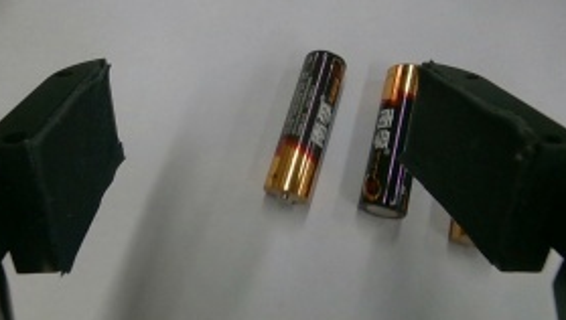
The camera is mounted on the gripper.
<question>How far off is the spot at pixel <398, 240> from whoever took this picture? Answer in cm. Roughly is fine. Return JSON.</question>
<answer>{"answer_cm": 14}</answer>
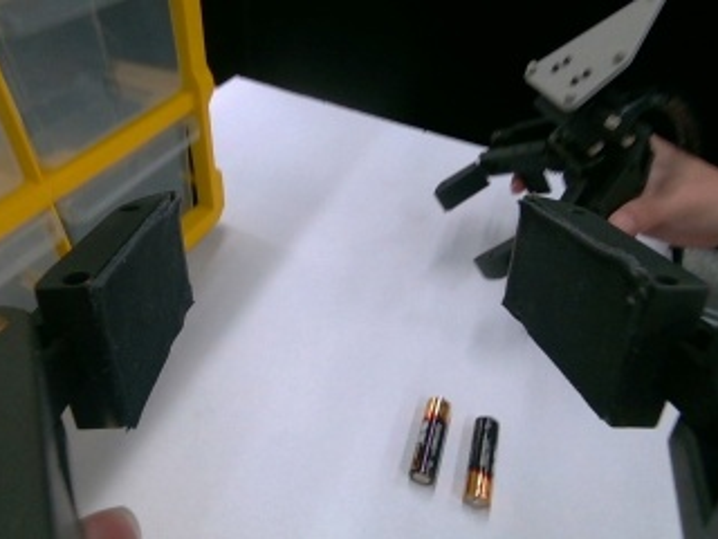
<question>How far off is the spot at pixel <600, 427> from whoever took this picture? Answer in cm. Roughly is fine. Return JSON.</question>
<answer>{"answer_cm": 31}</answer>
